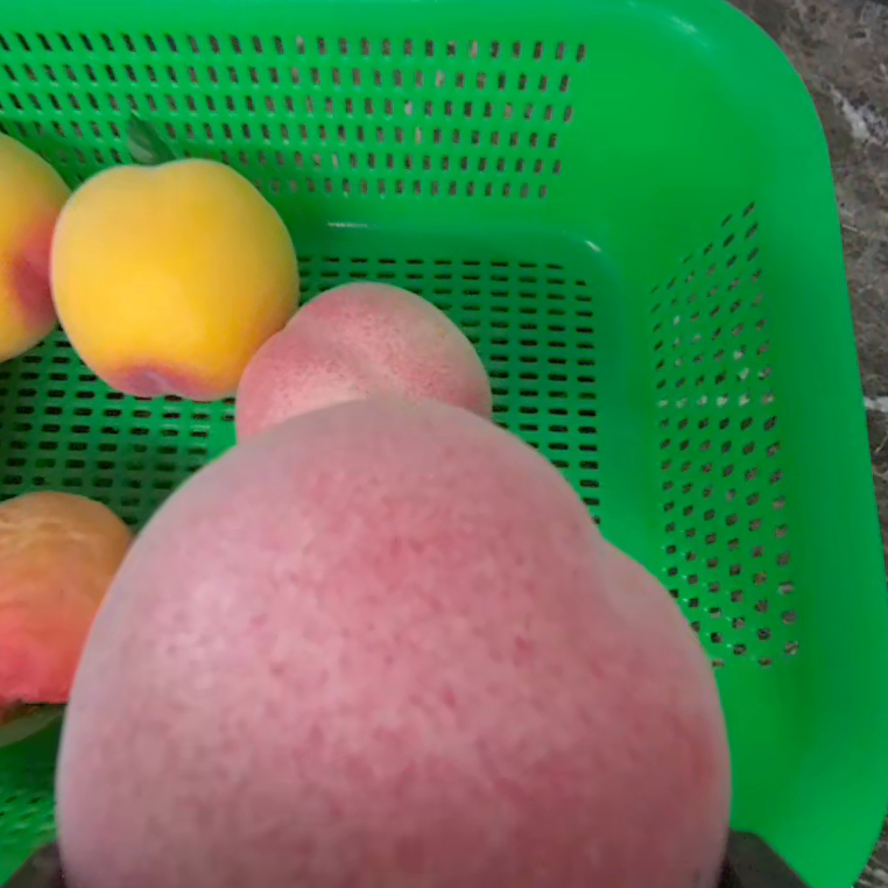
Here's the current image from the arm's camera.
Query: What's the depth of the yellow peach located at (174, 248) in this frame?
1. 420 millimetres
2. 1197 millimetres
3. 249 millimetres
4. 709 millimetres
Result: 3.
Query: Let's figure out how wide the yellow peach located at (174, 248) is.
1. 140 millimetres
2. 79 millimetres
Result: 2.
